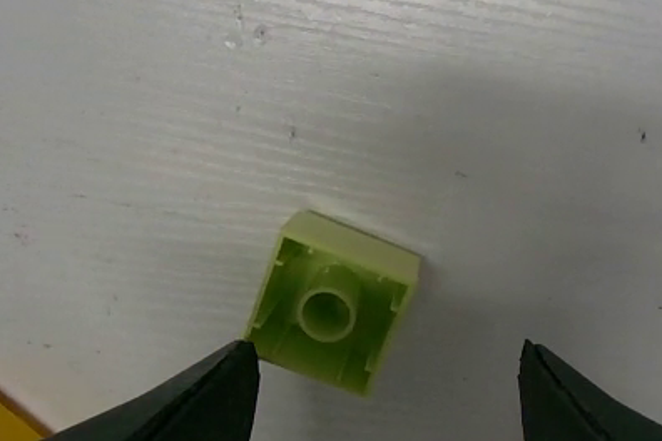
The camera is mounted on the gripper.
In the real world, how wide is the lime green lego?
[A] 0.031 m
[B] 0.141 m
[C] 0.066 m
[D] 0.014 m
A

